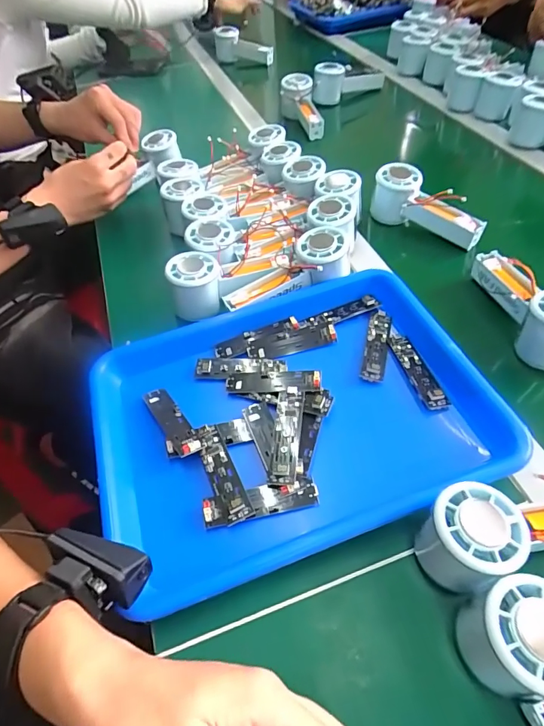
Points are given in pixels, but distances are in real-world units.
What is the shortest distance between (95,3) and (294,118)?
20.30 inches

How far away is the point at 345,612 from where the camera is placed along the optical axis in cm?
30.0

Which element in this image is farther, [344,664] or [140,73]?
[140,73]

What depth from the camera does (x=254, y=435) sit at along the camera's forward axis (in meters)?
0.381

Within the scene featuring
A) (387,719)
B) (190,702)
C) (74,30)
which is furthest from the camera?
(74,30)

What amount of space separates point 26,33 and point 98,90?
48.2 cm

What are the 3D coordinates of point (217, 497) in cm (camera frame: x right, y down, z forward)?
(-4.4, 10.8, 34.2)

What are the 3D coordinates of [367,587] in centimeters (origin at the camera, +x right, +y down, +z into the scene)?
(6.9, 16.3, 30.9)

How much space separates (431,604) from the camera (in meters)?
0.297

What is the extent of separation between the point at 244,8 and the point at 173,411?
1.109 metres

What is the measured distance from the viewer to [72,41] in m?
1.083

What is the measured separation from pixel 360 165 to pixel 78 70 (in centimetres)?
83.4

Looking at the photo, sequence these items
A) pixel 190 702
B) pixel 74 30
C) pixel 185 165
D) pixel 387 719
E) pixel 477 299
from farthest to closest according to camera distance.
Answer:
pixel 74 30 > pixel 185 165 > pixel 477 299 > pixel 387 719 > pixel 190 702

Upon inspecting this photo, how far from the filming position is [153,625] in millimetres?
287

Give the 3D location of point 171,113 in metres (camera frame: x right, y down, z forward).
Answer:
(-0.273, -0.679, 1.155)

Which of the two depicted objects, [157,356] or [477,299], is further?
[477,299]

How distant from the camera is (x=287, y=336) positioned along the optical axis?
0.440m

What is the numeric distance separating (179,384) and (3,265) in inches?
11.62

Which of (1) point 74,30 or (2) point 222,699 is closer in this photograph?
(2) point 222,699

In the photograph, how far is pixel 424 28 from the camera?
897 mm

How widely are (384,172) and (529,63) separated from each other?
518 millimetres

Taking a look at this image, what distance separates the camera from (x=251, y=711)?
7.68 inches

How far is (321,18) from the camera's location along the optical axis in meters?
1.063
